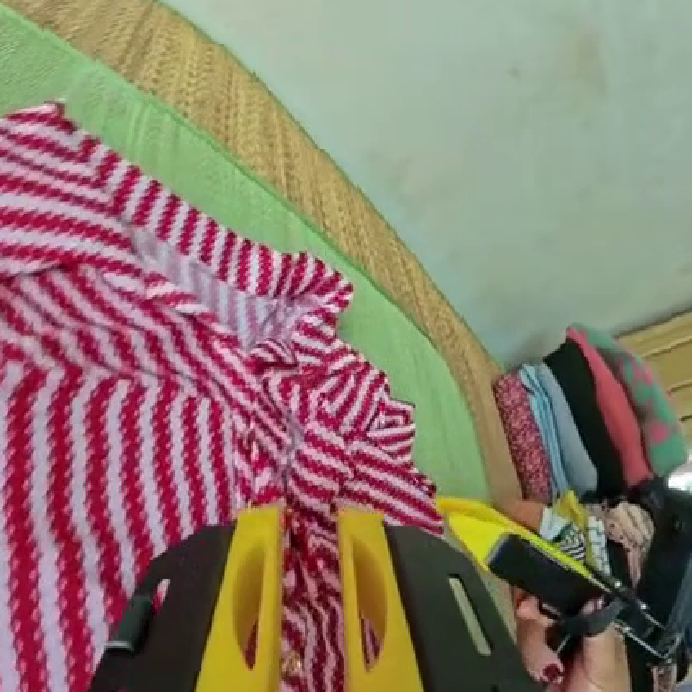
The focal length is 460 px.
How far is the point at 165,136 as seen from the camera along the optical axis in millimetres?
427

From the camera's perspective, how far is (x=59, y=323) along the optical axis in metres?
0.221

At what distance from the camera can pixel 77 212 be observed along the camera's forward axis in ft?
0.825

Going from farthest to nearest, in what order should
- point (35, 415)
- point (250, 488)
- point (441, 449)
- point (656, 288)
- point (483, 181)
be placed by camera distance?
point (656, 288) → point (483, 181) → point (441, 449) → point (250, 488) → point (35, 415)

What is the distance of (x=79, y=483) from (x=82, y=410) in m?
0.038

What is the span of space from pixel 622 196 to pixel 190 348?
1.373 m

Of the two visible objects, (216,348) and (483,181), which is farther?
(483,181)

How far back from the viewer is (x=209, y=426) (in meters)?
0.262

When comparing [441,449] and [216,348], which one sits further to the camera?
[441,449]

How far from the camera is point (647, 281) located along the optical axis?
1618 millimetres

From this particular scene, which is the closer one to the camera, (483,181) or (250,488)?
(250,488)

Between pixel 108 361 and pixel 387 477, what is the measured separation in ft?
0.997

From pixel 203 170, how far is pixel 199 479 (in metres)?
0.340

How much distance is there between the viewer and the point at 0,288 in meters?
0.201

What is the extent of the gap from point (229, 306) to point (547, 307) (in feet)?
4.983

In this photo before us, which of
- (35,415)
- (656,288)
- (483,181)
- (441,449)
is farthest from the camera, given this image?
(656,288)

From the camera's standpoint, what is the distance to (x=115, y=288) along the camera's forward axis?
26.3cm

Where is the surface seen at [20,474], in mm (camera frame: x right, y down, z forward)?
(-136, 42, 158)

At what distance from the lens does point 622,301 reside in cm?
170.0

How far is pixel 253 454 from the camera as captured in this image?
285mm

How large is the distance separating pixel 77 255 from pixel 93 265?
0.012 m

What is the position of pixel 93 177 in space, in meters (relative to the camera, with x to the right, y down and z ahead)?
(-0.156, -0.122, 0.276)

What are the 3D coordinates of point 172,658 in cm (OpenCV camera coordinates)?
(-3.1, 5.3, 6.3)
